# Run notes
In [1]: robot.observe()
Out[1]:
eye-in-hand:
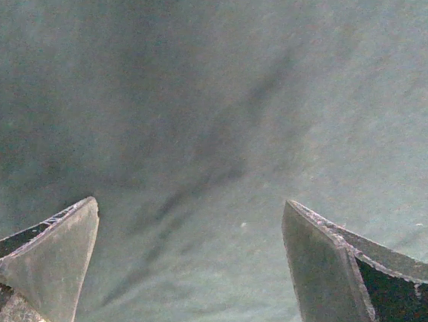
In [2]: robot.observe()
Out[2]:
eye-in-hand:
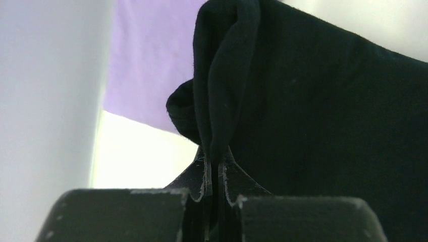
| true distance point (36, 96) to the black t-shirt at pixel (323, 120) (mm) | 418 |
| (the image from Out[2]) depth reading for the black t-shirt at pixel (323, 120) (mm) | 192 |
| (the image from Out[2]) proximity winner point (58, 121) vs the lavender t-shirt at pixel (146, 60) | lavender t-shirt at pixel (146, 60) |
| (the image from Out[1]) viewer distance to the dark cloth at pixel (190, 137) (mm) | 157 |
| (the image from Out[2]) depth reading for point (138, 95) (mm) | 309 |
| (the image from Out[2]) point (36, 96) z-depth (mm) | 348 |
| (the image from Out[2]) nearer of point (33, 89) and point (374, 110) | point (374, 110) |
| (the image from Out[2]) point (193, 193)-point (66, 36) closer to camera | point (193, 193) |
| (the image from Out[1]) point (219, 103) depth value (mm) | 157 |
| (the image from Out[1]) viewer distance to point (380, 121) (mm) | 203 |
